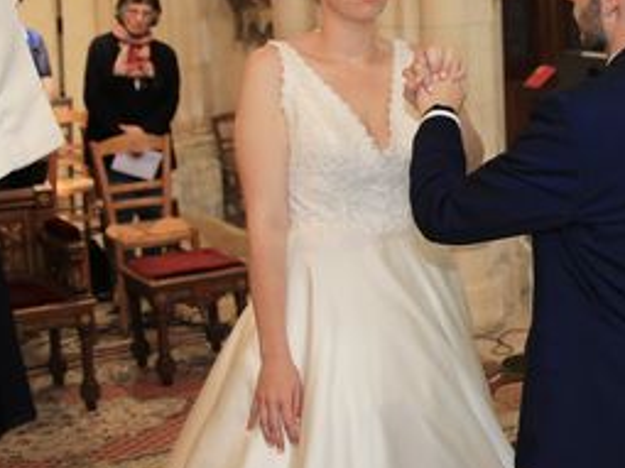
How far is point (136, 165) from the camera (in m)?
7.691
